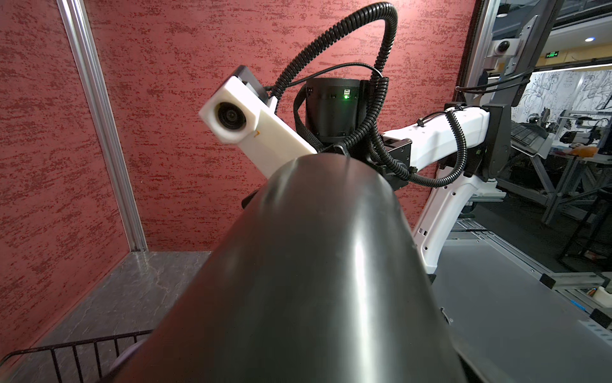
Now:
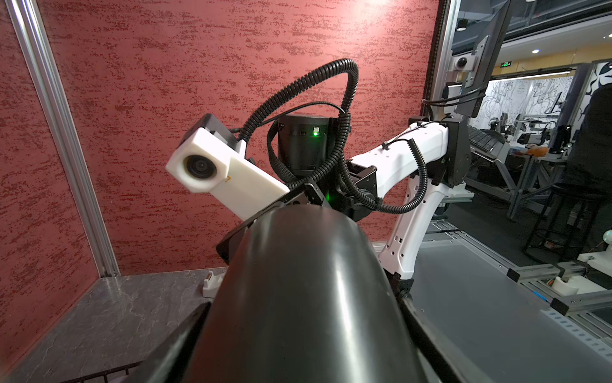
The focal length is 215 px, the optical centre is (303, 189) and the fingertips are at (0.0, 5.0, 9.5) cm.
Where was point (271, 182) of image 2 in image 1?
[298, 141]
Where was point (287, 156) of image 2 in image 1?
[314, 123]
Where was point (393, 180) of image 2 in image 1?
[426, 159]
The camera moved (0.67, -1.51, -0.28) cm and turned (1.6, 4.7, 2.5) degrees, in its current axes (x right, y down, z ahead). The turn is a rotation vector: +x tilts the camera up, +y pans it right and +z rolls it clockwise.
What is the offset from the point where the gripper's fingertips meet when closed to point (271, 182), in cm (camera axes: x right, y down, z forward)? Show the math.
Match in image 1: (298, 141)
Lens distortion: small, but non-square pixels can throw off triangulation
Depth ≈ 17.8 cm
Right of the camera = (x - centre x) * depth / focal length = (271 - 303) * 17.8 / 215 = -2.6 cm
Down from the camera = (y - centre y) * depth / focal length = (182 - 189) * 17.8 / 215 = -0.6 cm
Offset = (right, down, depth) - fingertips = (-2.6, -0.6, 17.8) - (0.0, 5.0, 9.5) = (-2.6, -5.6, 8.3) cm
If I closed now, would that point be between the fingertips? no
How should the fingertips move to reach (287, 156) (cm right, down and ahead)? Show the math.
Match in image 1: (314, 123)
Lens distortion: small, but non-square pixels can throw off triangulation
Depth ≈ 23.2 cm
Right of the camera ≈ -1.8 cm
Down from the camera ≈ -3.3 cm
Offset = (right, down, depth) - fingertips = (-1.8, -3.3, 23.2) - (0.0, 5.0, 9.5) = (-1.8, -8.3, 13.7) cm
If I closed now, would that point be between the fingertips? no
